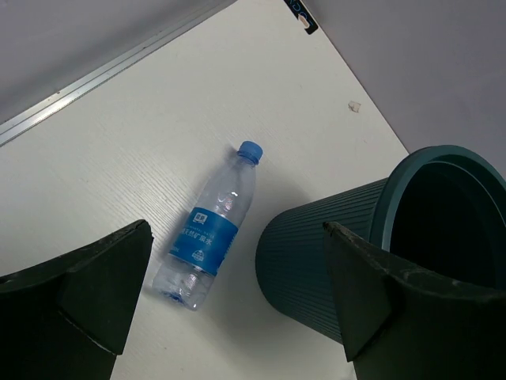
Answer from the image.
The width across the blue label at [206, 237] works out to 0.058 m.
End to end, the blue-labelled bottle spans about 0.218 m.
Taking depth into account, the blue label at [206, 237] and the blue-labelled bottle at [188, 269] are 0.041 m apart.
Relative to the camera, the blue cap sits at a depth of 0.414 m.
